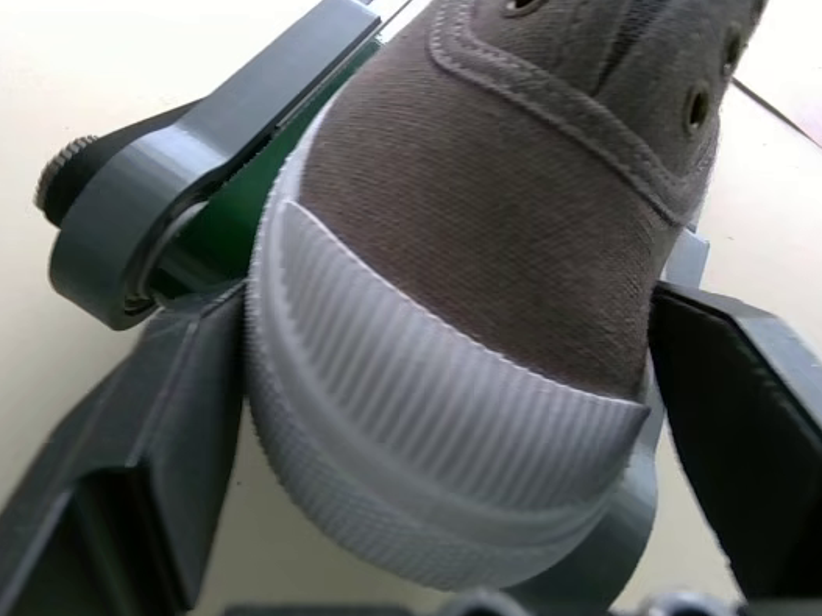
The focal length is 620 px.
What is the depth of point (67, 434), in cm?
6.2
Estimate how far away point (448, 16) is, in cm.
8.7
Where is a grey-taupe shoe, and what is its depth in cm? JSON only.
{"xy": [473, 220], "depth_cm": 7.8}
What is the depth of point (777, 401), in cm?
6.7
